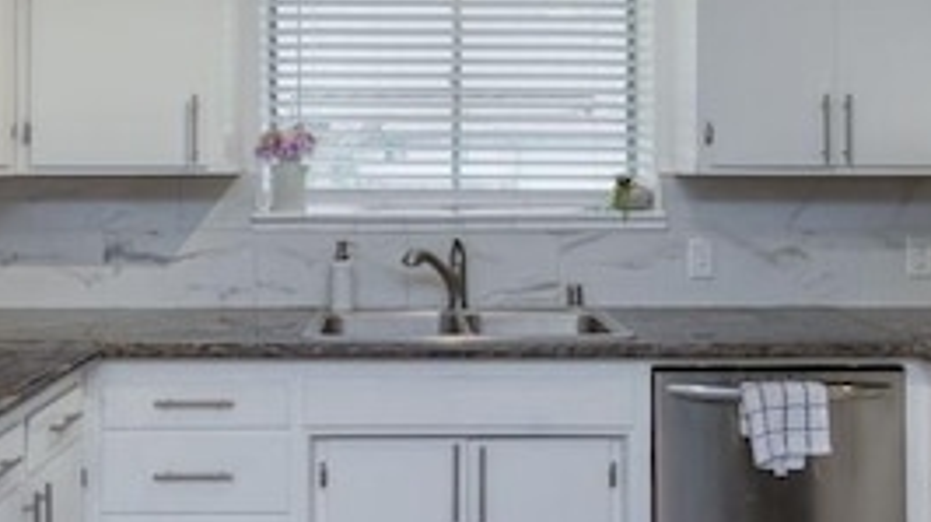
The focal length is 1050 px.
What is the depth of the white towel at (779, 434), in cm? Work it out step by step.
Endpoints: (783, 380), (783, 476)
Real size ≈ 22.9 cm
Size in pixels = 476 - 380 = 96 px
Distance = focal length * real size / size in pixels = 1050 * 22.9 / 96 = 250.5 cm
